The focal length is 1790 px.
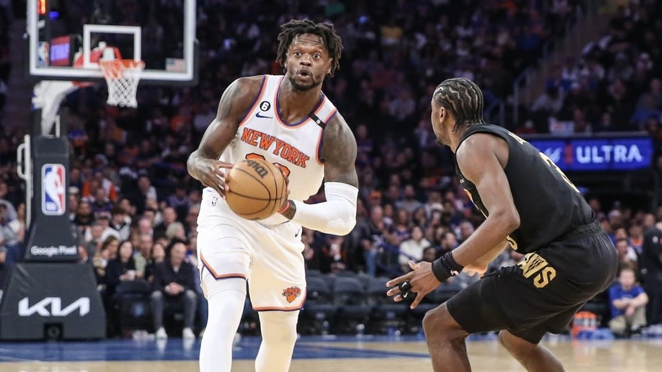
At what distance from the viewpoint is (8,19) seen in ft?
115

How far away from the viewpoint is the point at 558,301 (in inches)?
359

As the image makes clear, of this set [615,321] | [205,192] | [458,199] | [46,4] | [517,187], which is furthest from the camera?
[458,199]

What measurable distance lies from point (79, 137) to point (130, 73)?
10241 mm

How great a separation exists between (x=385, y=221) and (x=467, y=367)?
58.8ft

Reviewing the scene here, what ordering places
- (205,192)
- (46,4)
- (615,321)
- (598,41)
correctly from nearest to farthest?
(205,192) → (46,4) → (615,321) → (598,41)

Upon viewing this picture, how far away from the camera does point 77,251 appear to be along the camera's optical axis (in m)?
20.5

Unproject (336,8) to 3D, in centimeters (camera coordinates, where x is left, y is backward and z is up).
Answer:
(-12, -4004, 398)

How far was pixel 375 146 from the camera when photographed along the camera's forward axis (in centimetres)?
3396

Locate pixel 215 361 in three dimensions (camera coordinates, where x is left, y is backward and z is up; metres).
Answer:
(0.60, -9.29, -0.91)

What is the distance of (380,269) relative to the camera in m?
25.3

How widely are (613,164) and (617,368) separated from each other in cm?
1497

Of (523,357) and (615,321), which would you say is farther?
(615,321)

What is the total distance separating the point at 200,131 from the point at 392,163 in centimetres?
356

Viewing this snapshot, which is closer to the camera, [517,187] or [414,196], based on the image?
[517,187]

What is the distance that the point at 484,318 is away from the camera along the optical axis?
9.09 metres

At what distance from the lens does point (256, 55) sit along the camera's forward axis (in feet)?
120

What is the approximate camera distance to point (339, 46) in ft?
34.8

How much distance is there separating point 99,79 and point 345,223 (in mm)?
10365

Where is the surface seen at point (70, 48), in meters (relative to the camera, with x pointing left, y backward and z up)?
(2.92, -20.11, 1.54)

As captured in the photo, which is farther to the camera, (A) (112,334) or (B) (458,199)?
(B) (458,199)

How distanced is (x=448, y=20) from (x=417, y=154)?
7.23 metres

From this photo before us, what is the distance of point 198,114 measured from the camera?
33154 millimetres
